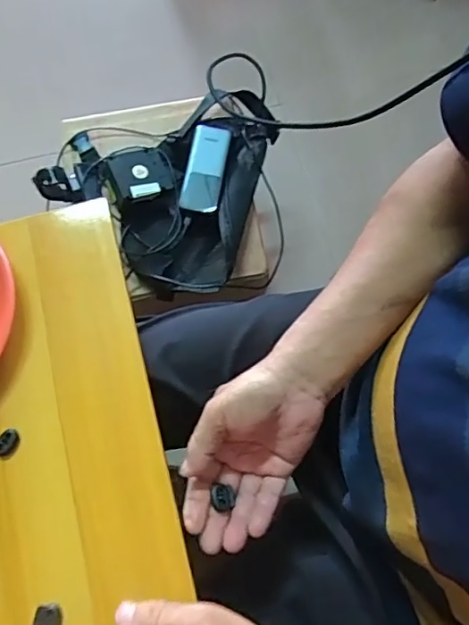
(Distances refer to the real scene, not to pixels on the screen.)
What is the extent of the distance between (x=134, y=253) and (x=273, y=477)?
42.2 cm

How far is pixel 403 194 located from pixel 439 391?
176 millimetres

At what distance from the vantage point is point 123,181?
0.751 m

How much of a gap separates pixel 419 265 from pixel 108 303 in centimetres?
26.5

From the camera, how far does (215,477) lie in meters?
0.456

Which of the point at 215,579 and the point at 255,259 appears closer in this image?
the point at 215,579

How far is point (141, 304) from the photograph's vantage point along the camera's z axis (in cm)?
78.0

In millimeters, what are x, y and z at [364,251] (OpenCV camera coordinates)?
(102, -51, 440)

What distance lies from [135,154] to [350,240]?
1.686 feet

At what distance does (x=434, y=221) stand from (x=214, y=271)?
400 millimetres

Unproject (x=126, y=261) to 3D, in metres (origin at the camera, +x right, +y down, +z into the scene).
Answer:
(-0.153, -0.075, 0.757)

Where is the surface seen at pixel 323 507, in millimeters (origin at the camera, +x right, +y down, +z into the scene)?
(73, 160, 474)

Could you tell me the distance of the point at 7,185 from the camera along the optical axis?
3.649 ft

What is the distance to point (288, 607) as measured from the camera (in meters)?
0.469

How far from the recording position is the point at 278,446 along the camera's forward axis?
447mm

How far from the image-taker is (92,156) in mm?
846

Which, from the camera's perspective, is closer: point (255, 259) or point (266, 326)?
point (266, 326)

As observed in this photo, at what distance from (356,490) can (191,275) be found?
0.411 metres

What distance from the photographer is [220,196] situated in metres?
0.764

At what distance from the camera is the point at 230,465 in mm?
461
